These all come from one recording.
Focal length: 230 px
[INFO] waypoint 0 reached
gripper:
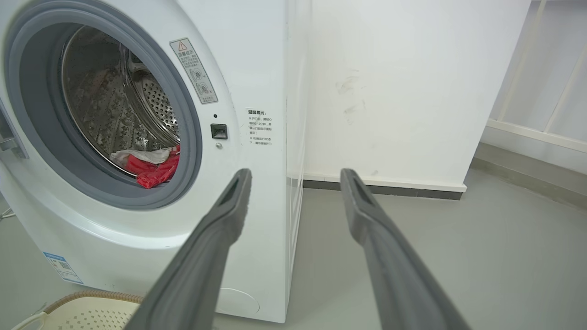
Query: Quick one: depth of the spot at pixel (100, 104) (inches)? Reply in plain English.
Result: I'd estimate 22.0 inches.
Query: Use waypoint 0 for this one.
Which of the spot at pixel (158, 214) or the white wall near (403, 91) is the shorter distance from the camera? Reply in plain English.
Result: The spot at pixel (158, 214) is closest.
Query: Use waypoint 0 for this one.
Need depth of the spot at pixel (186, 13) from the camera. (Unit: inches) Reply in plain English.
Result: It's about 9.6 inches away.
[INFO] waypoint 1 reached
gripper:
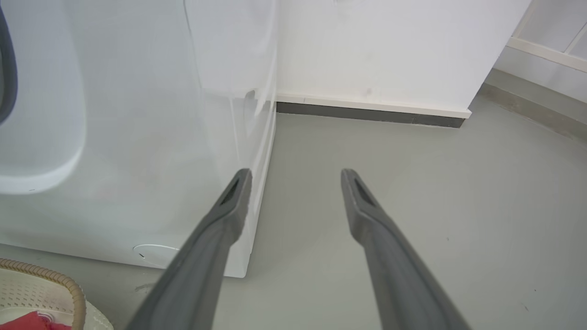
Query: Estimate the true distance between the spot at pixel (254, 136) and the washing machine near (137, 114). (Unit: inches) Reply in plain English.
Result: Around 8.3 inches.
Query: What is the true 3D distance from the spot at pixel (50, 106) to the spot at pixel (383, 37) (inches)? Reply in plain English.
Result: It's about 29.0 inches.
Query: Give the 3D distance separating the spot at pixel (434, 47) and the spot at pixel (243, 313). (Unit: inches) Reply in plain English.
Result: Roughly 32.8 inches.
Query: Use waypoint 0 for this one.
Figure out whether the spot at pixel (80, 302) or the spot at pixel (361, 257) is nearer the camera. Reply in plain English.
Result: That's the spot at pixel (80, 302).
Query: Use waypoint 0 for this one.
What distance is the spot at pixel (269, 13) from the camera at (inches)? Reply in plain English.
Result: The spot at pixel (269, 13) sits about 9.2 inches away.
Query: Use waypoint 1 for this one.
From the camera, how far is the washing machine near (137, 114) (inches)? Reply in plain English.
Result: That's 6.4 inches.
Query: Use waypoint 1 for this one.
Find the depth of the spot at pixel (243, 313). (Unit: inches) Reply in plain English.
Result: About 15.3 inches from the camera.
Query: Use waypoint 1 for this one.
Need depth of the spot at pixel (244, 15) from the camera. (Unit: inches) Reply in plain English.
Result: Its depth is about 9.7 inches.
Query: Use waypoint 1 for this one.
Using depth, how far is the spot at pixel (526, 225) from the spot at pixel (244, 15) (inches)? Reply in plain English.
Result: roughly 31.1 inches
